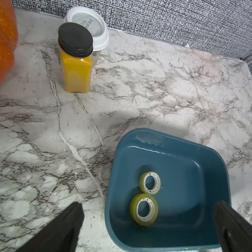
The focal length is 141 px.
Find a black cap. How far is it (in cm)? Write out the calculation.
Location: (75, 39)
Endpoints: (75, 23), (75, 57)
Size in pixels = 57 - 23 = 34 px
Physical size ≈ 4.3 cm
Depth = focal length × physical size / size in pixels = 141 × 4.3 / 34 = 17.8 cm
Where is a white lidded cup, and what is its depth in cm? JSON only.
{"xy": [93, 24], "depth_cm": 24.0}
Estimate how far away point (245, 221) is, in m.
0.073
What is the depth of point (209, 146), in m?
0.386
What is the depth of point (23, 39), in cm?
25.1
